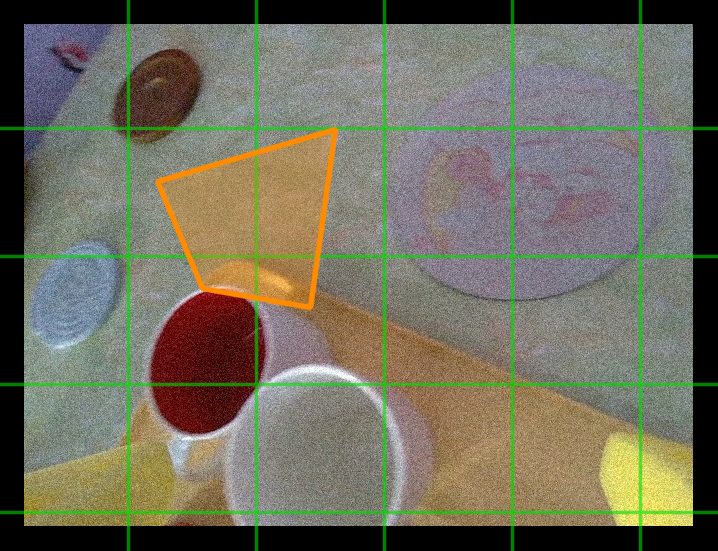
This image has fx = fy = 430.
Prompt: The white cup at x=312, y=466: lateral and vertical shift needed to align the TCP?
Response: Roughly 38mm to the left and 111mm down.

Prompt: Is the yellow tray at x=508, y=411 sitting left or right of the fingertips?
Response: From what I can see, right.

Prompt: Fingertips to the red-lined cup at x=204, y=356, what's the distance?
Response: 221mm from the fingertips.

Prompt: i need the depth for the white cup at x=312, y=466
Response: Roughly 230mm.

